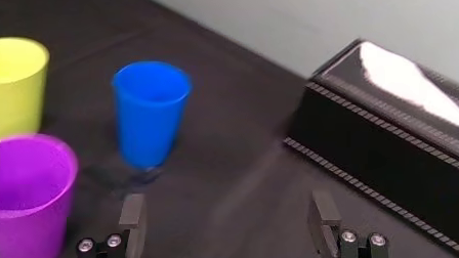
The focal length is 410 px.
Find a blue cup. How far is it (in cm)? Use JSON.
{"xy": [153, 89], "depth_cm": 38.3}
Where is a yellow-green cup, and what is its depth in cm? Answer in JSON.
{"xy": [5, 69], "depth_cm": 36.6}
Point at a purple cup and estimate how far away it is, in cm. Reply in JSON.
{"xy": [16, 182], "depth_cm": 28.0}
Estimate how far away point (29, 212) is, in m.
0.221
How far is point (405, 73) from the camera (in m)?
0.387
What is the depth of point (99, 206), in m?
0.331
